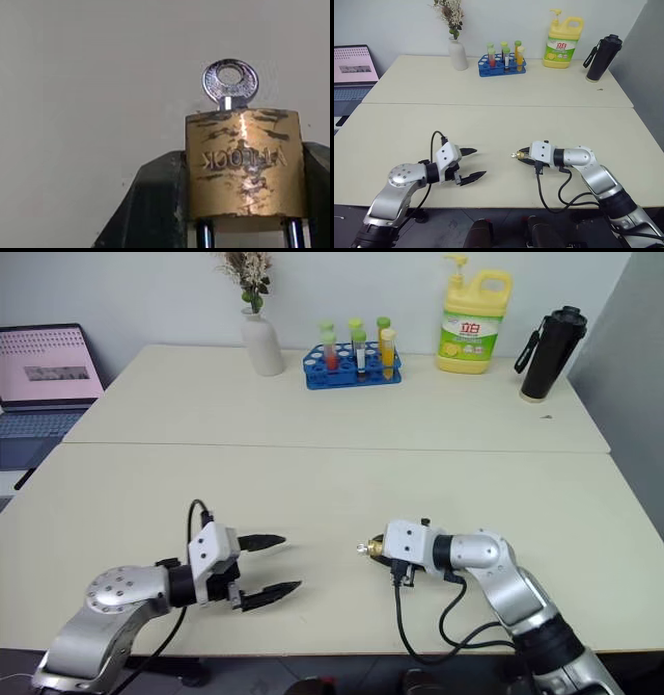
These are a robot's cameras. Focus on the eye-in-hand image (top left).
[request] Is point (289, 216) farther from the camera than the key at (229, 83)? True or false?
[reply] false
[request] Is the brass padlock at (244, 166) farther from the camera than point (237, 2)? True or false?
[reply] false
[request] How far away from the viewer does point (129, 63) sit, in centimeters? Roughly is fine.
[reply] about 14 cm
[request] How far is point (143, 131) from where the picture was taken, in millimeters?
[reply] about 128 mm
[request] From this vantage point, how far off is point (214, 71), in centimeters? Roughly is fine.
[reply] about 11 cm
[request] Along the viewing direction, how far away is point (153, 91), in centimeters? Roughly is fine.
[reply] about 13 cm
